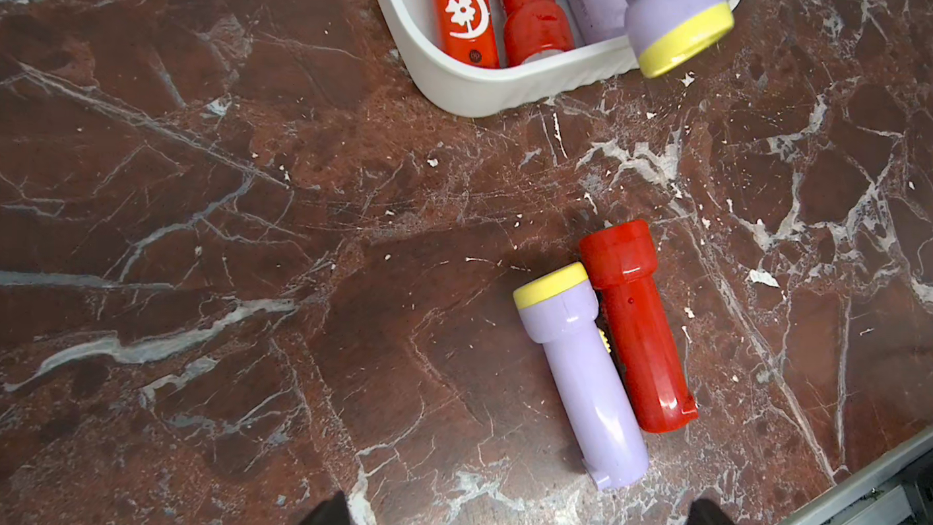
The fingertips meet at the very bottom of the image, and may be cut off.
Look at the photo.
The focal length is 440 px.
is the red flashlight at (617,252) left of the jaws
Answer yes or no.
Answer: No
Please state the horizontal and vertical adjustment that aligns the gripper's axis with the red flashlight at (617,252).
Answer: 6.2 cm to the right, 2.3 cm down
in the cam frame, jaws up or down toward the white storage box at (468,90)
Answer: Up
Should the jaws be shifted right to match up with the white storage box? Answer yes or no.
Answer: No
